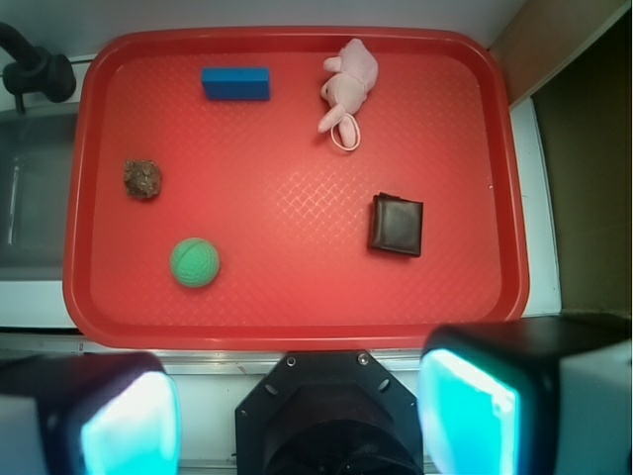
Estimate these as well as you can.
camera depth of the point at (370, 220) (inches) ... 11
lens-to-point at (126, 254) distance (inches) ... 11
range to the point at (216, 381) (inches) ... 11
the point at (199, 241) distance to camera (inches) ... 10
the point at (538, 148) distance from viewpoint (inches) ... 12
